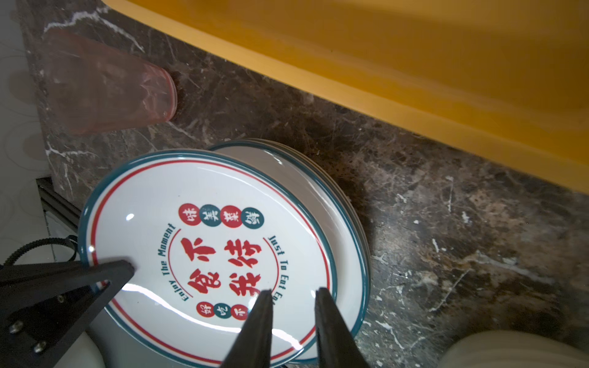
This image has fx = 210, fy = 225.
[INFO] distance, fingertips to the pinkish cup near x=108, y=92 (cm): 20.6
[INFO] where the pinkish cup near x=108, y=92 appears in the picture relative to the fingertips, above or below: above
